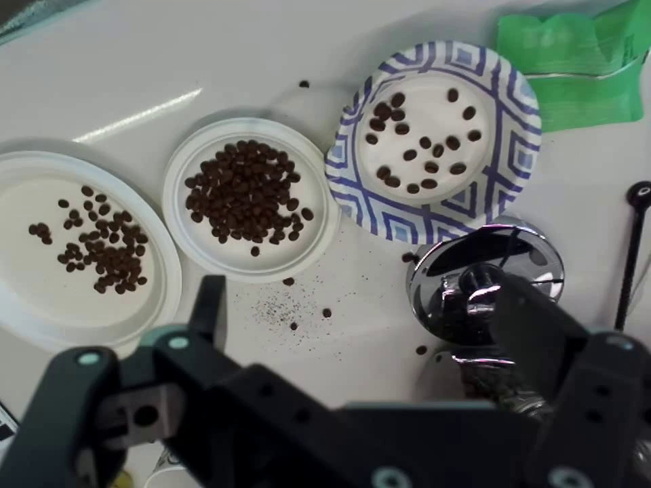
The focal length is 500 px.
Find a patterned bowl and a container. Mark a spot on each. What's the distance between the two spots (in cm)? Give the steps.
Patterned bowl: at (514, 129), depth ≈ 35.3 cm
Container: at (494, 383), depth ≈ 39.8 cm
Gap in the image plane ≈ 19.3 cm
Depth gap = 39.8 − 35.3 = 4.5 cm
Total distance = √(gap in the image plane² + depth gap²) = √(19.3² + 4.5²) = 19.8 cm
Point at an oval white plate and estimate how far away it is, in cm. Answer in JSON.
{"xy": [9, 284], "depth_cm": 49.5}
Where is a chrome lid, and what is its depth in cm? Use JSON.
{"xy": [534, 247], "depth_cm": 41.1}
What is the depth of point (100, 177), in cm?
41.7
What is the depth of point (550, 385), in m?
0.128
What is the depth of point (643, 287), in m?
0.430
